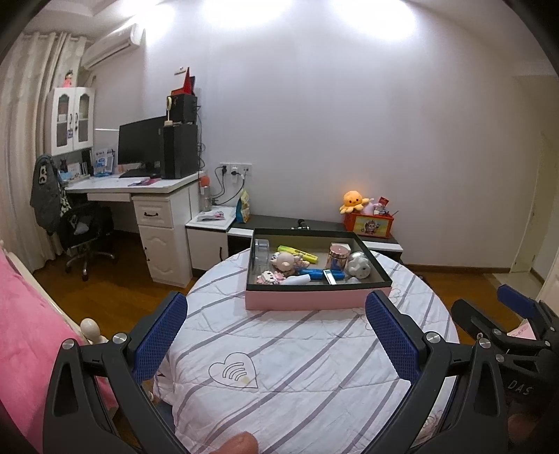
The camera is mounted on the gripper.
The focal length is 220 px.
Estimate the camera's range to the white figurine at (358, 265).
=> roughly 0.44m
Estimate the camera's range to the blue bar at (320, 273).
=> roughly 0.45m
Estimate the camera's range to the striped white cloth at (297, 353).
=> roughly 0.28m
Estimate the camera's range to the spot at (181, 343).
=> roughly 0.28m
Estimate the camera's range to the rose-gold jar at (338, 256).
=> roughly 0.46m
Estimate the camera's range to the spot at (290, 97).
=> roughly 1.29m
